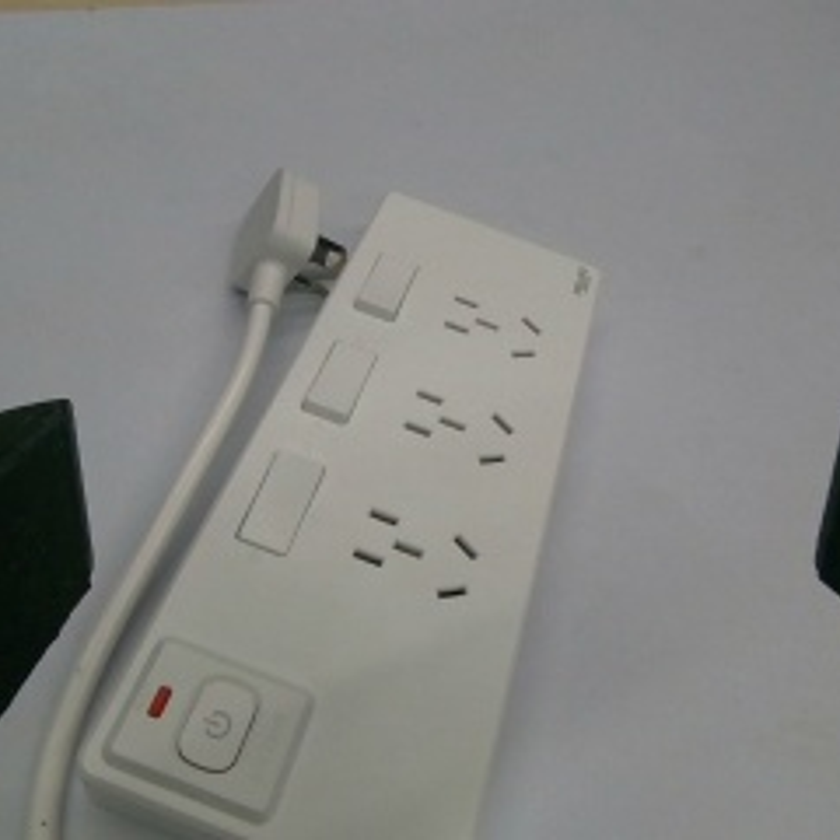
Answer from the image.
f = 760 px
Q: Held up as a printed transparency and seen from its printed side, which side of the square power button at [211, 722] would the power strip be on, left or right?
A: right
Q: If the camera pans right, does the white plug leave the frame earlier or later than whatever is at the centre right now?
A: earlier
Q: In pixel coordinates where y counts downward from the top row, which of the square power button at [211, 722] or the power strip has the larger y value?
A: the square power button
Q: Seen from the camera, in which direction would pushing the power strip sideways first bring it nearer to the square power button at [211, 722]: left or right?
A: left
